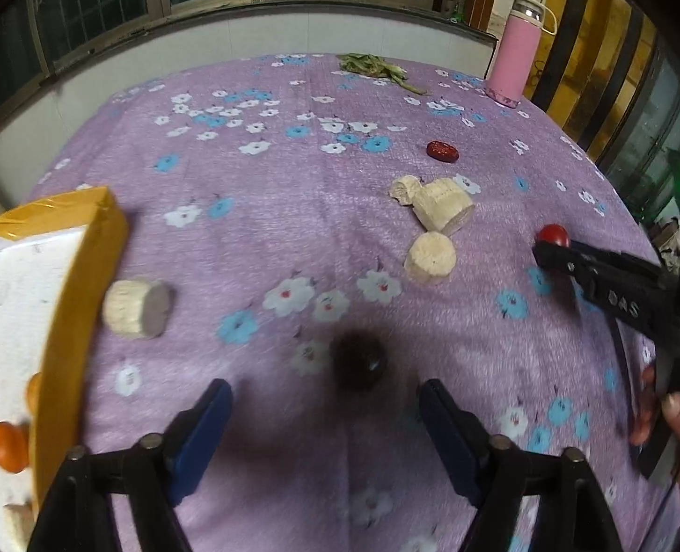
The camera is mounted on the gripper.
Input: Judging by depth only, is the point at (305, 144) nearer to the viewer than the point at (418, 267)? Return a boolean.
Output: false
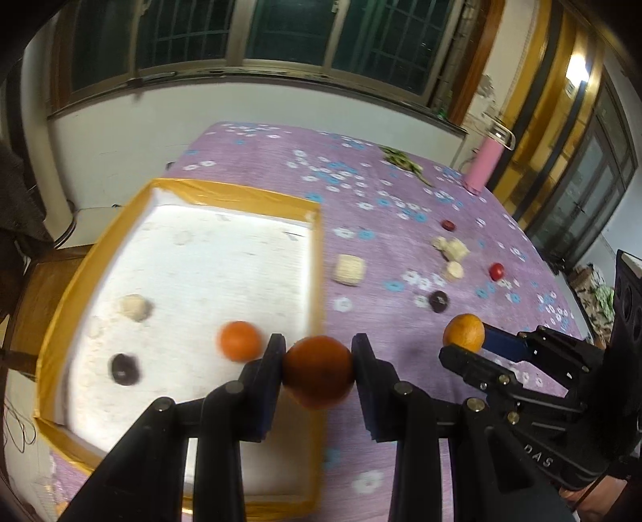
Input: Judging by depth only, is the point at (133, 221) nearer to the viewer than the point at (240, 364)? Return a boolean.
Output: false
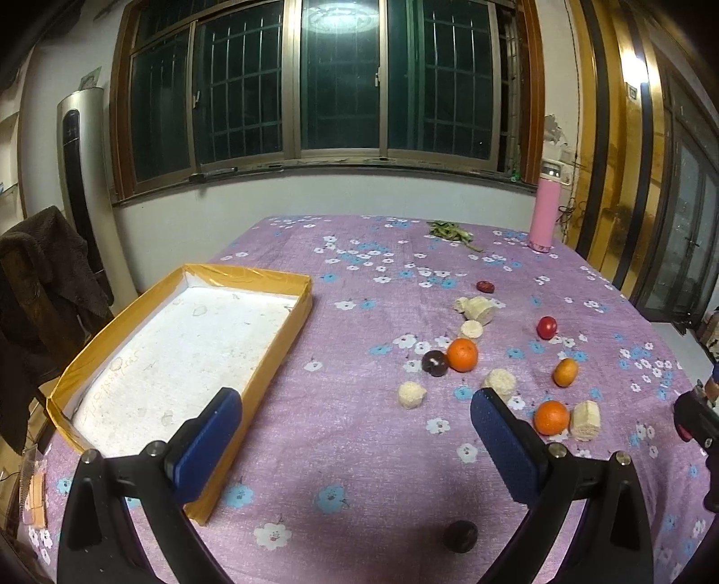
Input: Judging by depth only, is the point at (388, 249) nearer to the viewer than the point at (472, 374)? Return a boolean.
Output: false
